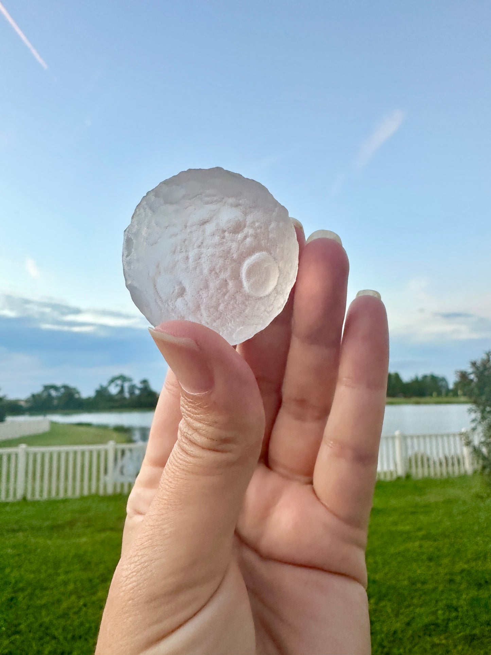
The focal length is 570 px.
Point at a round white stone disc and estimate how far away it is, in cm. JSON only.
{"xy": [211, 253], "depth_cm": 16.1}
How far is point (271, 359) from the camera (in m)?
0.20
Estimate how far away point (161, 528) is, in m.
0.14
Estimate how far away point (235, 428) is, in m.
0.14
